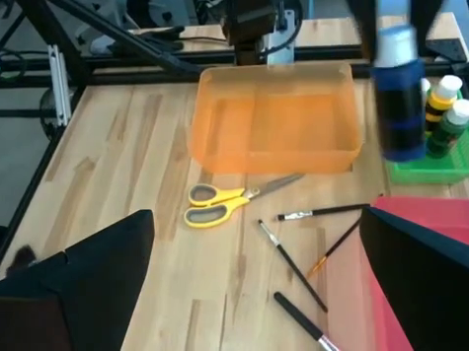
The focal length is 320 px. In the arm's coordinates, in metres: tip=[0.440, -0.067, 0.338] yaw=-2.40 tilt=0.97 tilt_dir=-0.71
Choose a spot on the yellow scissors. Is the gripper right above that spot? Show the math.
Yellow scissors: pixel (214, 202)
Going straight down, the gripper lands at: (292, 345)
Gap right in the image ~ -0.099 m
Gap up in the image ~ 0.195 m
Image right, in the arm's axes = (cos(yaw), sin(yaw)) = (cos(-2.40), sin(-2.40)) = (-0.737, -0.675)
Image up, in the arm's axes = (-sin(yaw), cos(yaw)) = (0.675, -0.737)
Move = gap right * image right + gap up * image up = -0.099 * (-0.737, -0.675) + 0.195 * (0.675, -0.737) = (0.205, -0.077) m
Goal = tip + move = (0.440, -0.067) + (0.205, -0.077) = (0.645, -0.144) m
Length of the move = sqrt(0.205**2 + (-0.077)**2) = 0.219 m
Lined up (within 0.02 m)? 0.219 >= 0.02, so no
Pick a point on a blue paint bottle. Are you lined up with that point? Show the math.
Blue paint bottle: pixel (397, 66)
Going straight down, the gripper lands at: (292, 345)
Gap right in the image ~ 0.093 m
Gap up in the image ~ 0.137 m
Image right, in the arm's axes = (cos(yaw), sin(yaw)) = (cos(-2.40), sin(-2.40)) = (-0.737, -0.675)
Image up, in the arm's axes = (-sin(yaw), cos(yaw)) = (0.675, -0.737)
Move = gap right * image right + gap up * image up = 0.093 * (-0.737, -0.675) + 0.137 * (0.675, -0.737) = (0.024, -0.164) m
Goal = tip + move = (0.440, -0.067) + (0.024, -0.164) = (0.464, -0.231) m
Length of the move = sqrt(0.024**2 + (-0.164)**2) = 0.166 m
Lined up (within 0.02 m)? 0.166 >= 0.02, so no
